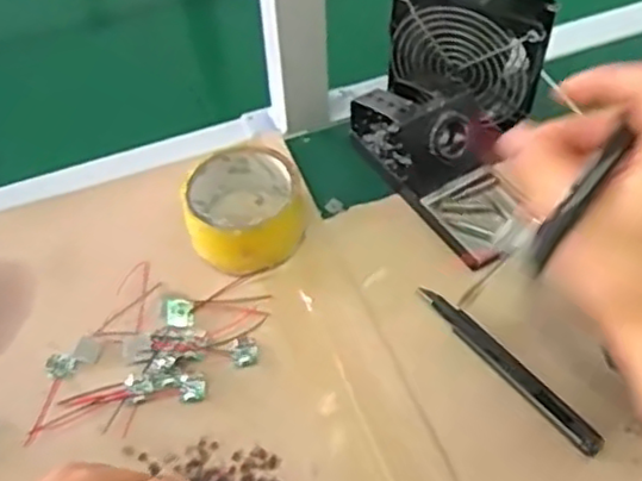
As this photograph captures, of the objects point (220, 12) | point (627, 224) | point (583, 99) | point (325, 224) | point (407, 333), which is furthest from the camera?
point (220, 12)

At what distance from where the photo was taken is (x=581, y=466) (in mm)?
463

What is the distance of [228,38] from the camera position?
1044mm

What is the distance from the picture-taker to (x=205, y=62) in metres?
1.06

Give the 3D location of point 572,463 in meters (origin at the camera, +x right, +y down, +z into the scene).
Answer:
(0.150, 0.133, 0.465)

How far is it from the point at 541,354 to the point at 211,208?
0.880 ft

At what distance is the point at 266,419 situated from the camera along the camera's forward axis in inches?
19.36

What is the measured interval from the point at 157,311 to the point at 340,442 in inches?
6.35

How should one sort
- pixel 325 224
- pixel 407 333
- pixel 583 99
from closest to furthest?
pixel 583 99 < pixel 407 333 < pixel 325 224

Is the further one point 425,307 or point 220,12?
point 220,12

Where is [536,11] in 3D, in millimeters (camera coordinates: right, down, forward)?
(165, -175, 577)

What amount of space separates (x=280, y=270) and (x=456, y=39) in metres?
0.23

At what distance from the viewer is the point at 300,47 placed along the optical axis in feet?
1.93

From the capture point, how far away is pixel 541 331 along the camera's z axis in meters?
0.53

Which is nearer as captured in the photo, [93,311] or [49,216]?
[93,311]

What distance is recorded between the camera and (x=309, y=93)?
0.63m

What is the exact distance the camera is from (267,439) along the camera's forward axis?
0.48 m

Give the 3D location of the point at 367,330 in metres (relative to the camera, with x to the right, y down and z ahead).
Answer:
(0.032, 0.062, 0.533)

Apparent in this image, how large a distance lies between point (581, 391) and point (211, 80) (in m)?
0.74

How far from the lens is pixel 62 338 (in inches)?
20.92

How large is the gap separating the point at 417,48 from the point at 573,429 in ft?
1.02

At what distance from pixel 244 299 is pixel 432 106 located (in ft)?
0.65

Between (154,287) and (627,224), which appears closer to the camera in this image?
(627,224)
